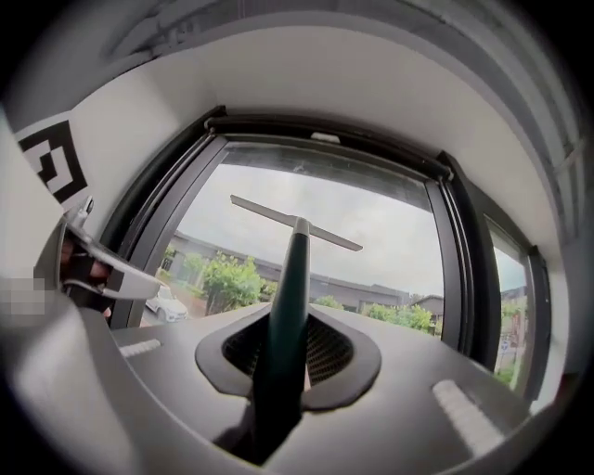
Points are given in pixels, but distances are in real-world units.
Q: How far does pixel (360, 121) sit from pixel (388, 199)? Roughly is fine.
A: 11 inches
Q: Guess how far pixel (199, 211) is from the lens. Roughly is fine.
A: 14 inches
Q: Does the camera see pixel (354, 203) at a greater distance than pixel (286, 142)? Answer yes or no.
A: no
Q: Is pixel (287, 331) or pixel (404, 295) the nearer one?
A: pixel (287, 331)
